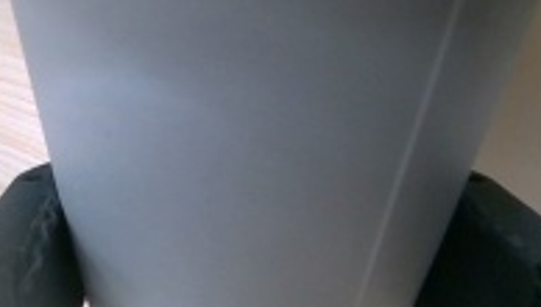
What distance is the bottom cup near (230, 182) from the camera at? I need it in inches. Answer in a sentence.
The distance from the camera to the bottom cup near (230, 182) comes out to 2.3 inches.
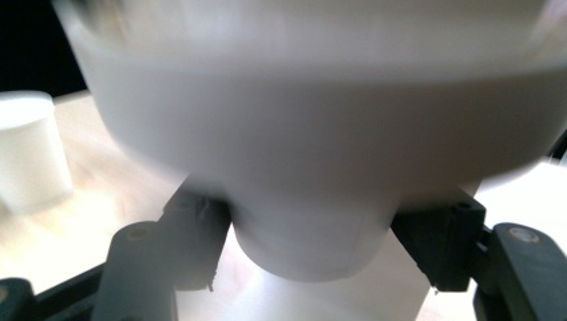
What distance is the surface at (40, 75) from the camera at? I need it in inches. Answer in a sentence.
The distance from the camera to the surface at (40, 75) comes out to 24.6 inches.
